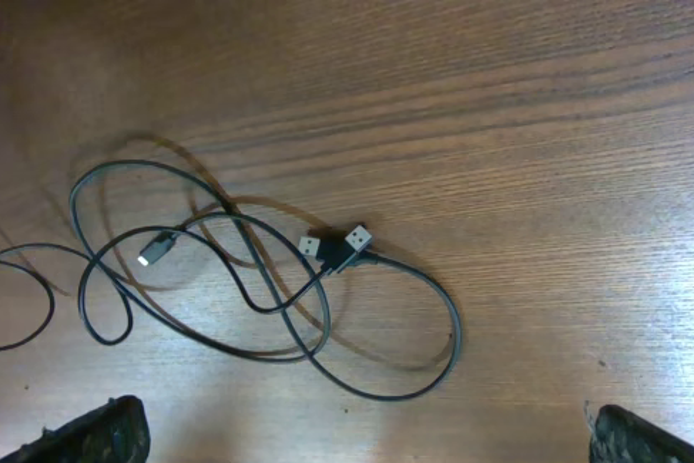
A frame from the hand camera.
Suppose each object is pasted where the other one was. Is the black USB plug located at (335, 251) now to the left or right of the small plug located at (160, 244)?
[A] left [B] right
A
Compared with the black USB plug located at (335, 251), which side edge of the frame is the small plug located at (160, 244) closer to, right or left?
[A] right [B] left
B
